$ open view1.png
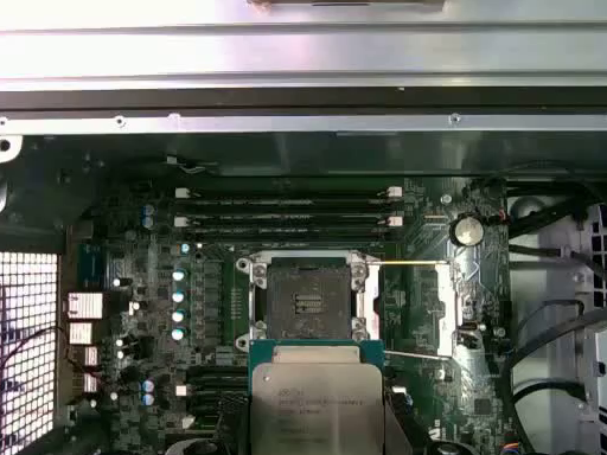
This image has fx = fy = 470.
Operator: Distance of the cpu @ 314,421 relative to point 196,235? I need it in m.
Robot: 0.208 metres.
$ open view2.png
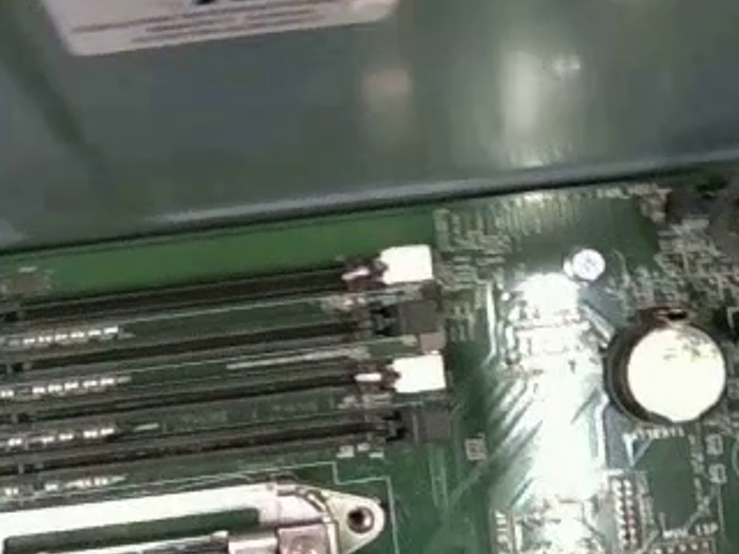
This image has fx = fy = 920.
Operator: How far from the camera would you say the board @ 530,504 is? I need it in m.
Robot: 0.192 metres.
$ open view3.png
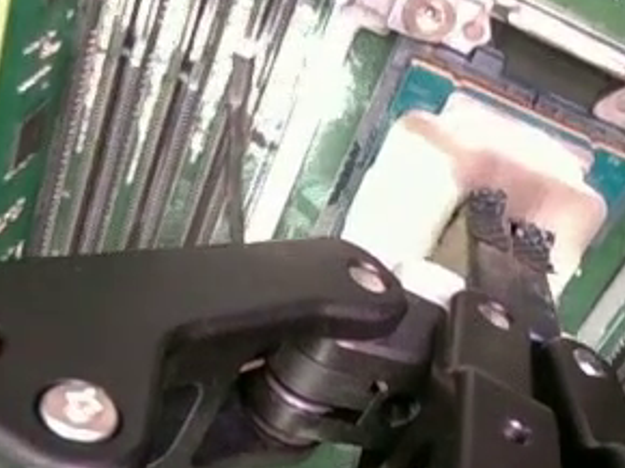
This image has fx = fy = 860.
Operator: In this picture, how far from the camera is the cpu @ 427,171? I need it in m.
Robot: 0.154 metres.
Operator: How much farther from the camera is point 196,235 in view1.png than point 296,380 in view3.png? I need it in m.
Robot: 0.227 metres.
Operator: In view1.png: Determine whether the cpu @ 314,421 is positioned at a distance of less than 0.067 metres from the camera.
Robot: No.
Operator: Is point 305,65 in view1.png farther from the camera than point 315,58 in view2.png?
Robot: Yes.
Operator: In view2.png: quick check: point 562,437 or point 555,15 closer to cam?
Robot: Point 555,15.
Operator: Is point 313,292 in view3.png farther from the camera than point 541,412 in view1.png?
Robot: No.
